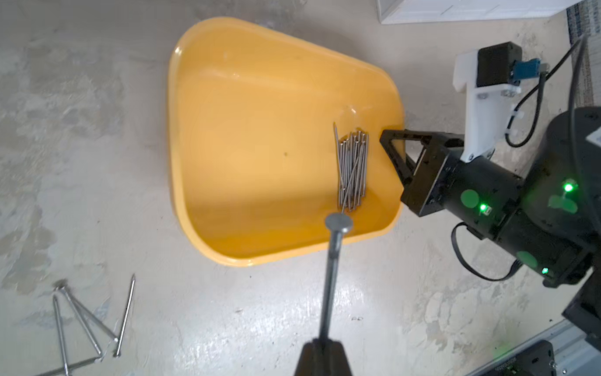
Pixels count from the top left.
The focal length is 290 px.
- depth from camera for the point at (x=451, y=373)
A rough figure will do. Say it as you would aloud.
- forty-one centimetres
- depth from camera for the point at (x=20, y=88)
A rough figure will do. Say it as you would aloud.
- twenty-nine centimetres
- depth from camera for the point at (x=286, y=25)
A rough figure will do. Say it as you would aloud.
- thirty-four centimetres
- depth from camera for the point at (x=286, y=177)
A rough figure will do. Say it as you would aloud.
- thirty-four centimetres
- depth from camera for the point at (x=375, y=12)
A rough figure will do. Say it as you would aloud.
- thirty-seven centimetres
